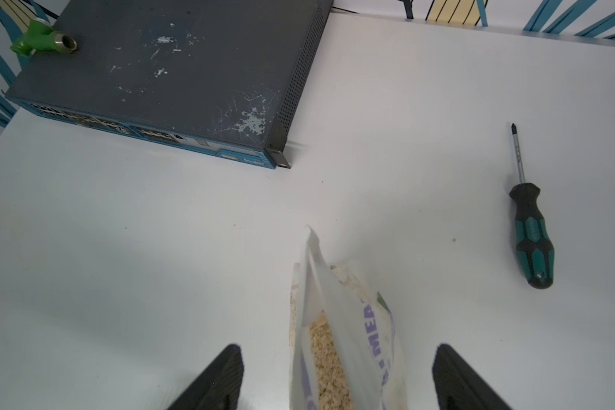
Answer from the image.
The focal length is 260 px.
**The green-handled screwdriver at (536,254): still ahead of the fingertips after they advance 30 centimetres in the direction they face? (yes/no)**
no

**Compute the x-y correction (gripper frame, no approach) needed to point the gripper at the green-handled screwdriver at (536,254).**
right 191 millimetres / down 60 millimetres

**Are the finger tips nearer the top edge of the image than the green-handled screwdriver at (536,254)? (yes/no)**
no

